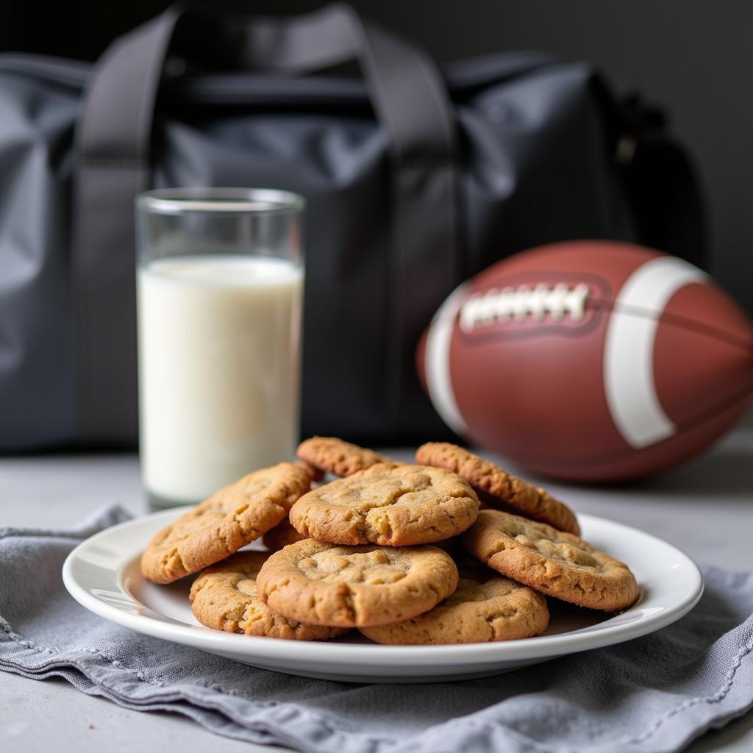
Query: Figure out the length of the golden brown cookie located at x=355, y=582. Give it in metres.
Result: roughly 0.071 m
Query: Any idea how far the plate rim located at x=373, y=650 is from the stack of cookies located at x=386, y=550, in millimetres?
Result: roughly 57 mm
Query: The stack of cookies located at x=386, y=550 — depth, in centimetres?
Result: roughly 63.8 cm
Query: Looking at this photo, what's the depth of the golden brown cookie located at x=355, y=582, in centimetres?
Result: roughly 61.1 cm
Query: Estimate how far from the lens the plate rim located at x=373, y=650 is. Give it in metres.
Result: roughly 0.590 m
